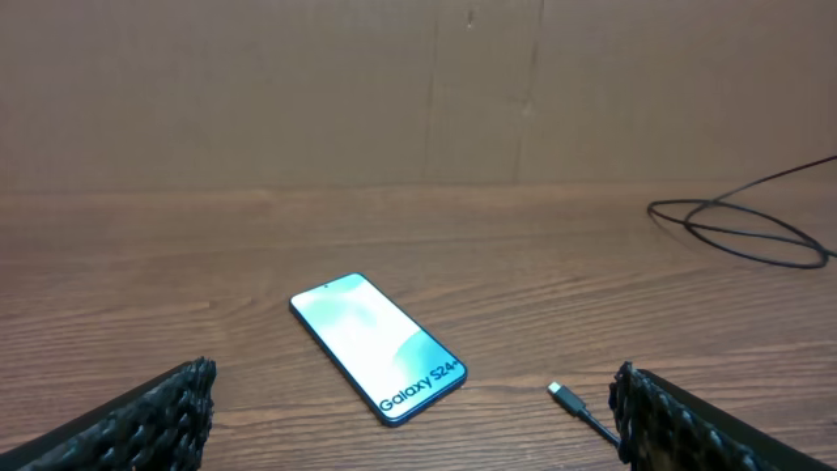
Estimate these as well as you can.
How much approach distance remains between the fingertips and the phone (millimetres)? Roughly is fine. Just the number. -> 163
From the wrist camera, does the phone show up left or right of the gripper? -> left
